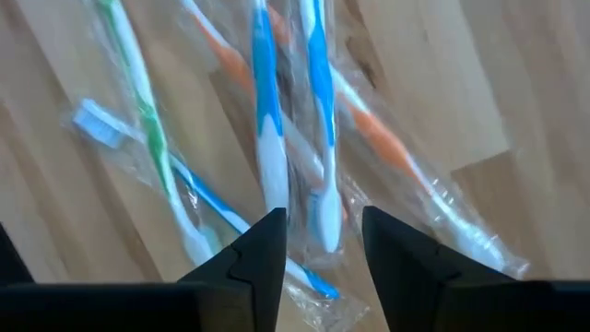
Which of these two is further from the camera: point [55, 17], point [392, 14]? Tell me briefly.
Point [55, 17] is the more distant one.
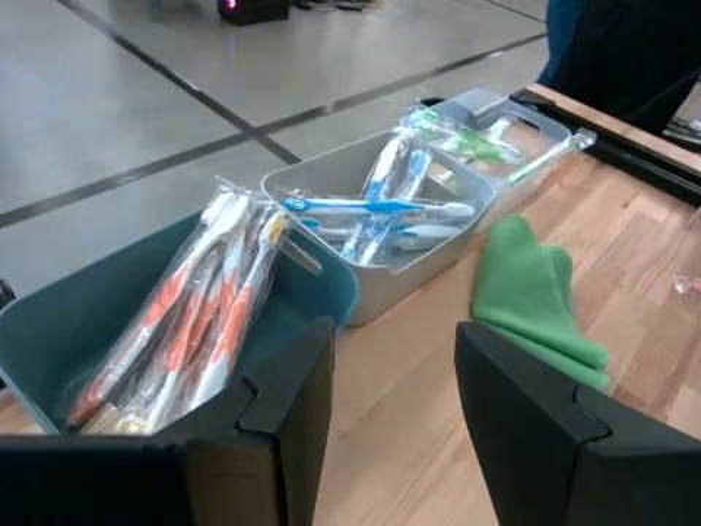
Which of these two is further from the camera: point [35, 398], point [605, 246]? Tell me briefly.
Point [605, 246] is the more distant one.
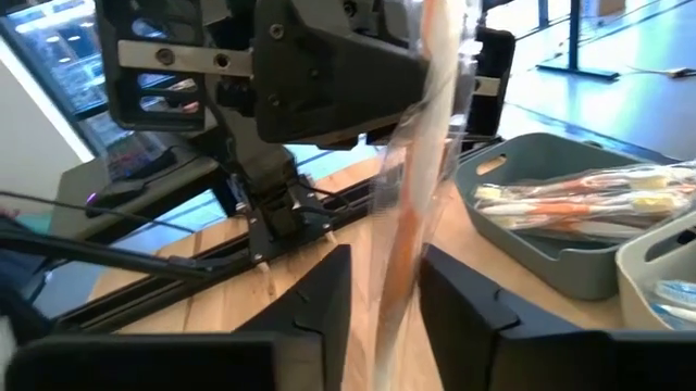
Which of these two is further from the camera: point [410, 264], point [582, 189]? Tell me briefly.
Point [582, 189] is the more distant one.
